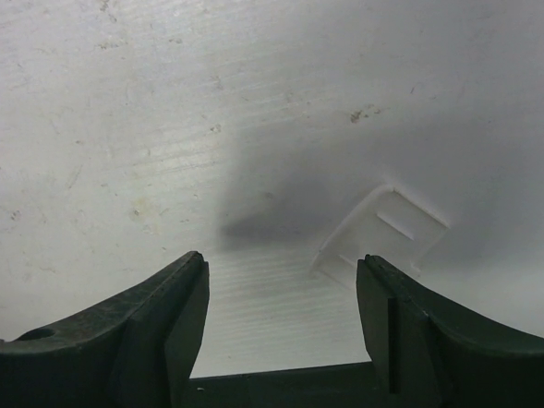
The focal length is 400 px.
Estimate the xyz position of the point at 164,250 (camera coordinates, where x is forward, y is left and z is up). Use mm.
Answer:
(172, 45, -20)

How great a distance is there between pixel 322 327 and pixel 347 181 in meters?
0.073

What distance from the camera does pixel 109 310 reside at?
3.50 inches

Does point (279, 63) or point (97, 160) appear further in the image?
point (97, 160)

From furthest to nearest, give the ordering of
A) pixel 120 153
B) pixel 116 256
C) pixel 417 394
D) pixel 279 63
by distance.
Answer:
pixel 116 256 → pixel 120 153 → pixel 279 63 → pixel 417 394

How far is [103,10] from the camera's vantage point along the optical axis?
131 millimetres

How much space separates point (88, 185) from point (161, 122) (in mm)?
43

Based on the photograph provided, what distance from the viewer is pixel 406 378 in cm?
8.7

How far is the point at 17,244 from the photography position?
181 millimetres

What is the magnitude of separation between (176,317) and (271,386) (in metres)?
0.118

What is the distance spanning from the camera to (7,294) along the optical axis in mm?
196

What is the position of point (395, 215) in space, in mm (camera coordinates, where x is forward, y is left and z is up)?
(151, -47, -4)

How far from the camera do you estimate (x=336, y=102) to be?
5.32 inches

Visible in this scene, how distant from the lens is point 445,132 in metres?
0.135

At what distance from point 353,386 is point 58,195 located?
16.1cm

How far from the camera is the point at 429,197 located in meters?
0.146

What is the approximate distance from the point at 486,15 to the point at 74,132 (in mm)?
145

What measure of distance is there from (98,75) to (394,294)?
0.120 m

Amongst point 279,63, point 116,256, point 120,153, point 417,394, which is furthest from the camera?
point 116,256

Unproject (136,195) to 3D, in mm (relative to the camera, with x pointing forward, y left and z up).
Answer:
(161, 54, 3)

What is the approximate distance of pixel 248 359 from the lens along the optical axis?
19.7cm

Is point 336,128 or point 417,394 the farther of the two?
point 336,128

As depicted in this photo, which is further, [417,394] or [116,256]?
[116,256]
